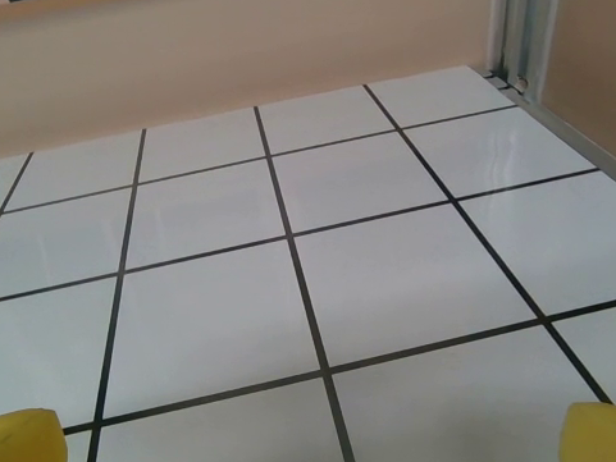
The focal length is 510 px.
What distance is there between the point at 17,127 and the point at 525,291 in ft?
1.444

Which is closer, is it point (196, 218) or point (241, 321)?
point (241, 321)

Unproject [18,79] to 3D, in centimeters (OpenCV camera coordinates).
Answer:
(-25.0, -13.0, 43.3)

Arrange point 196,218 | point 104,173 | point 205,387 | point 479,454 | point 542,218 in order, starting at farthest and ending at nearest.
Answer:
1. point 104,173
2. point 196,218
3. point 542,218
4. point 205,387
5. point 479,454

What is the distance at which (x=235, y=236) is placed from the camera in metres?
0.303

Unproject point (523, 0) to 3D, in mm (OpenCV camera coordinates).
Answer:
(189, -202, 450)

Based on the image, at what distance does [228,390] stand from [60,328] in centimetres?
10.6

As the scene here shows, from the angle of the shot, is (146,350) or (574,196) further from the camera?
(574,196)

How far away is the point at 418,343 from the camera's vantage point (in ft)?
0.729

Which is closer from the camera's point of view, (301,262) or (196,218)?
(301,262)

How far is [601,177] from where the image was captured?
0.993 feet

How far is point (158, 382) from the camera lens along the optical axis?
22.3 cm

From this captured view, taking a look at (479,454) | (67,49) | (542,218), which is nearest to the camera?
(479,454)

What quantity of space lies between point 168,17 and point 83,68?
0.087 m

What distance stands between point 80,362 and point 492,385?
0.187 meters

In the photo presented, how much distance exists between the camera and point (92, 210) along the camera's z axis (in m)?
0.347

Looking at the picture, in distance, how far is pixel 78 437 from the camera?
205 mm

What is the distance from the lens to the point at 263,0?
0.436 metres

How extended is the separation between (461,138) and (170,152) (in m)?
0.221

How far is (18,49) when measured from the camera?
0.421 metres

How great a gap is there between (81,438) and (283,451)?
0.086 meters

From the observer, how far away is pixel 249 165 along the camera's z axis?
1.213ft

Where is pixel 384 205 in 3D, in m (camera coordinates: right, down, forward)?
(0.047, -0.015, 0.309)
